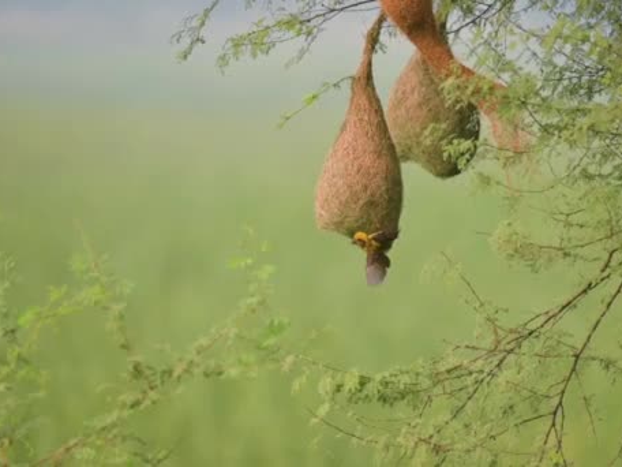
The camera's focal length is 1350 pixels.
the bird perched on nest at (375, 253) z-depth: 10.5 ft.
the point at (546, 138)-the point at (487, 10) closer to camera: The point at (546, 138).
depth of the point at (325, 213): 10.4 ft.
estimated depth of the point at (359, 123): 10.2 ft.
